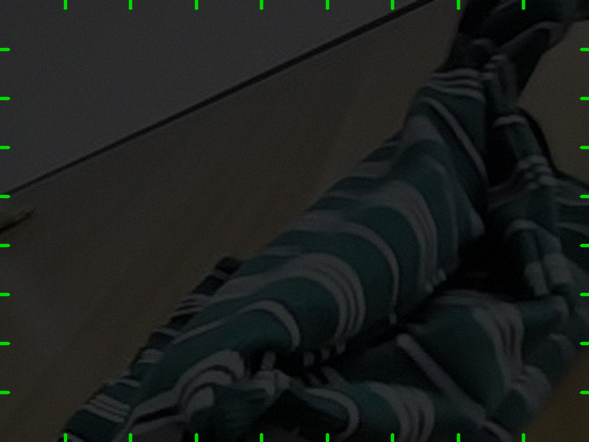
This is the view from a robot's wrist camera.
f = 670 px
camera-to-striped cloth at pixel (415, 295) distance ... 14.7cm
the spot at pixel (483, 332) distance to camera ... 16.2cm
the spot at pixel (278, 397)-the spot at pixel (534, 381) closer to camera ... The spot at pixel (278, 397)
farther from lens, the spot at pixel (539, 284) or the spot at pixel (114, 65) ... The spot at pixel (114, 65)
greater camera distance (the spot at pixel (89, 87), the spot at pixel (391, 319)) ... The spot at pixel (89, 87)
